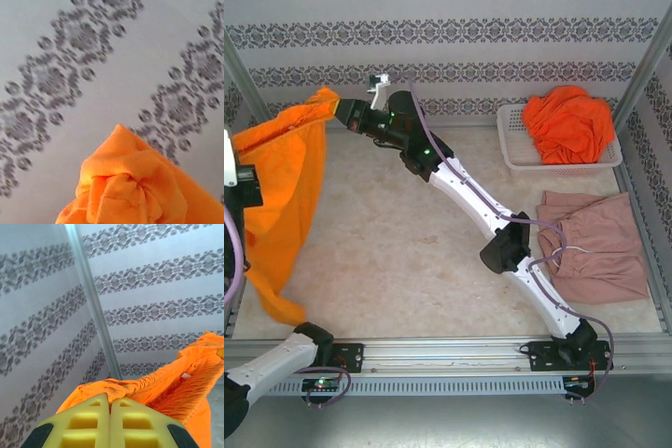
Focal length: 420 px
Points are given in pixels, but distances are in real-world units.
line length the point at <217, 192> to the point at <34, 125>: 22 cm.
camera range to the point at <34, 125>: 46 cm.
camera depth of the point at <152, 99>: 48 cm.
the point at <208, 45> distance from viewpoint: 49 cm.
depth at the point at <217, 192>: 48 cm.
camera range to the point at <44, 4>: 47 cm.
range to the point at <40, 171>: 46 cm.
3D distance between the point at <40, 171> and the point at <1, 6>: 18 cm.
